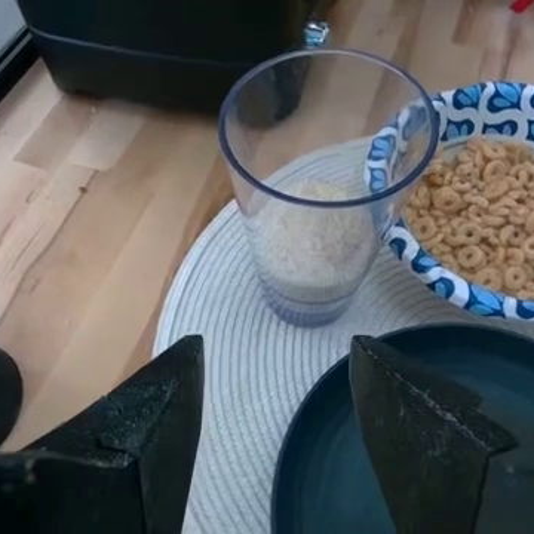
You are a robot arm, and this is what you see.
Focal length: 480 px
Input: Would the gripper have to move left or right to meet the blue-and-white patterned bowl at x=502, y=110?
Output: Right
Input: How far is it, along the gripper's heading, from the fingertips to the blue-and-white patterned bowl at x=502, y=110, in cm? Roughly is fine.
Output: 26 cm
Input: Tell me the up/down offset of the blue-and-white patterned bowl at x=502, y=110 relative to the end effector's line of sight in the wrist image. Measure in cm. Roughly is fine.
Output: Up by 5 cm
